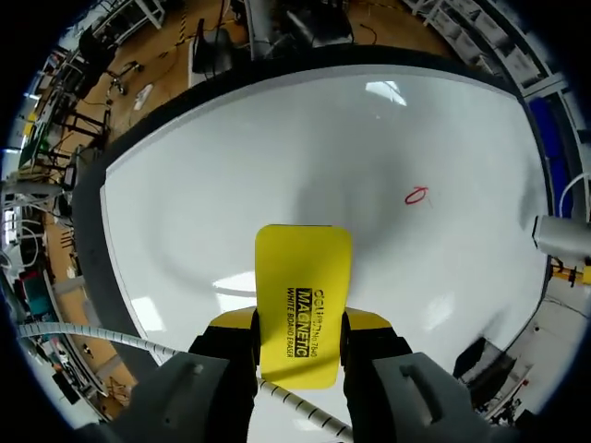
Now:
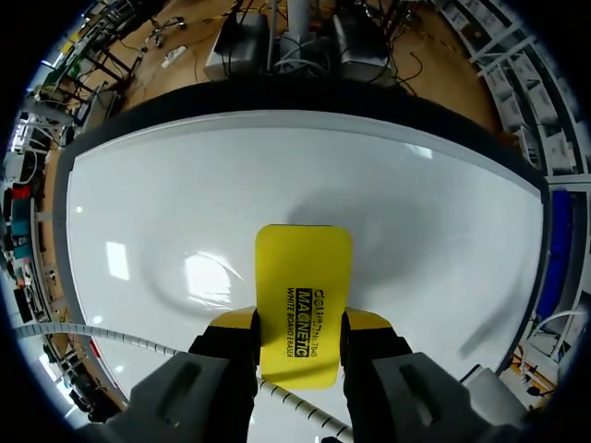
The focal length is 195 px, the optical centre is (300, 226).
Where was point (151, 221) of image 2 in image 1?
[276, 162]
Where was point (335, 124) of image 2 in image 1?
[391, 72]
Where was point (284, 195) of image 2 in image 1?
[388, 114]
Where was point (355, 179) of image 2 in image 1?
[418, 101]
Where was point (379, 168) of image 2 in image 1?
[425, 93]
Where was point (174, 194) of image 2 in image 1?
[299, 130]
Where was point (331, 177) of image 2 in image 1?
[406, 101]
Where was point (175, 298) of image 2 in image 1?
hidden
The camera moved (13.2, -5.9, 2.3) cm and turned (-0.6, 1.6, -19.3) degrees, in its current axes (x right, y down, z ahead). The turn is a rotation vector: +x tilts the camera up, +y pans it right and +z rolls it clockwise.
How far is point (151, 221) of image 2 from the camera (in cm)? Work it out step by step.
Match in image 1: (276, 162)
Lens distortion: too large to triangulate
Depth by eye: about 14.2 cm
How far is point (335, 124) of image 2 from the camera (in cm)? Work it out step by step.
Match in image 1: (391, 72)
Lens distortion: too large to triangulate
Depth by eye: about 13.8 cm
